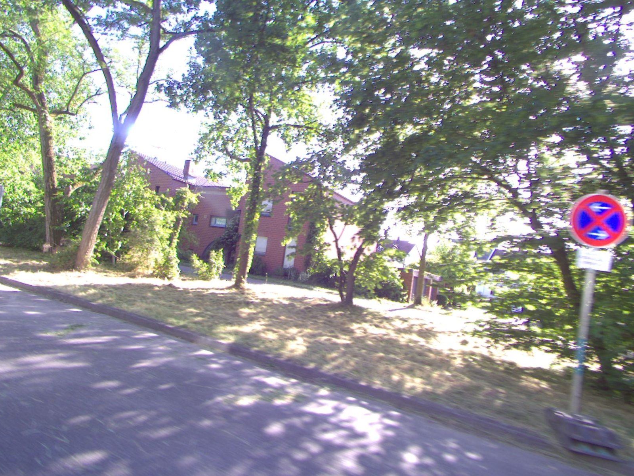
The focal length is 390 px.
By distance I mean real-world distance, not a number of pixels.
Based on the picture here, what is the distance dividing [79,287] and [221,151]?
8.48 metres

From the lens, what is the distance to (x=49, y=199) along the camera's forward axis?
48.9 ft

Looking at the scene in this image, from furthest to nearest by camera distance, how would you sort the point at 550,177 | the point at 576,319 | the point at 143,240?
the point at 143,240 > the point at 576,319 > the point at 550,177

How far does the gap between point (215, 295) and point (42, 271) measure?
15.7 ft

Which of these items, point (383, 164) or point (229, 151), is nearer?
point (383, 164)

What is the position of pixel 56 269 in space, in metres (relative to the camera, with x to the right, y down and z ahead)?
(-7.48, 0.87, 10.95)

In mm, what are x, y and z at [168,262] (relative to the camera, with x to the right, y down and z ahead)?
(-5211, 826, 13469)

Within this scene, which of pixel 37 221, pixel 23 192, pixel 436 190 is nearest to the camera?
pixel 436 190

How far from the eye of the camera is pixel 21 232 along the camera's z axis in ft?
58.4

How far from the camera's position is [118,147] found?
431 inches

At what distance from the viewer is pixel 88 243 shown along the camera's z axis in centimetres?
1110

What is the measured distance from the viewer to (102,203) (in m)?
11.1

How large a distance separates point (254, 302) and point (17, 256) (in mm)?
9088

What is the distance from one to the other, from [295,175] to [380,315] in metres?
5.68

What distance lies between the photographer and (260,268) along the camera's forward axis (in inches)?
949

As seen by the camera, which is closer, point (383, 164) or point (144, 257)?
point (383, 164)

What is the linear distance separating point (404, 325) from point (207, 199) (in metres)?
23.4

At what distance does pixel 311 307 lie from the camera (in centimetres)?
1187

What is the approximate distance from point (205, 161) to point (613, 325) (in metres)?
16.4

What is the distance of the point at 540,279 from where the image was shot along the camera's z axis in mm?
8797

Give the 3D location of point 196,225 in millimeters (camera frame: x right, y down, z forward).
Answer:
(-9824, -977, 31413)

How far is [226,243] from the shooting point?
2711cm

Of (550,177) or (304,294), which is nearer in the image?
(550,177)
